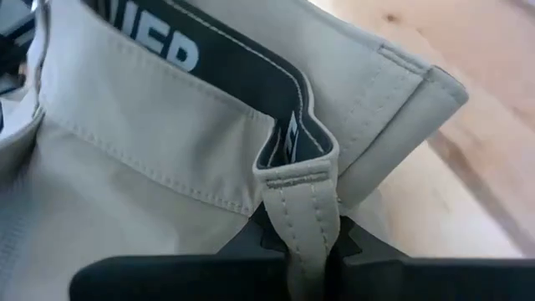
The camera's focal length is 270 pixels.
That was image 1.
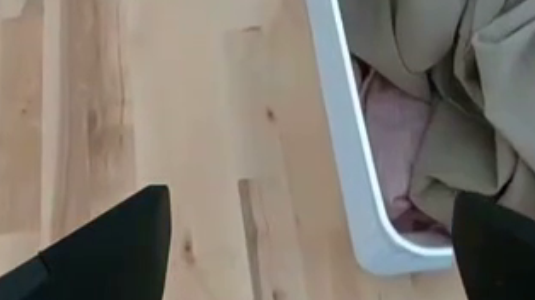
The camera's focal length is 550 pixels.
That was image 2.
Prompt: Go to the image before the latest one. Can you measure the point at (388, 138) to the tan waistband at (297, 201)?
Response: About 46 millimetres

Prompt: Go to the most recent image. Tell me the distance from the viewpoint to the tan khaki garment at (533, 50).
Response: About 342 millimetres

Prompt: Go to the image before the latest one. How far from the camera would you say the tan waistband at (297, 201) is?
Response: About 67 millimetres

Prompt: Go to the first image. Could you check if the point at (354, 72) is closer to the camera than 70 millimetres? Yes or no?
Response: No

